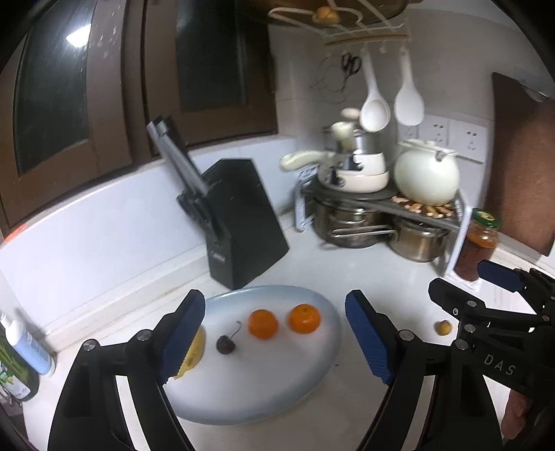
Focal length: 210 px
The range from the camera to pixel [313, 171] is 53 cm.
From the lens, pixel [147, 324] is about 33 cm away.
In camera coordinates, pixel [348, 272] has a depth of 42 cm.
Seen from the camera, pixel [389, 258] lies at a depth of 44 cm.
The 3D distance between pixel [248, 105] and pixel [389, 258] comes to 52 cm.
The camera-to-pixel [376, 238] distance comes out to 49 cm.
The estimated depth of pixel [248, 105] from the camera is 48 cm.
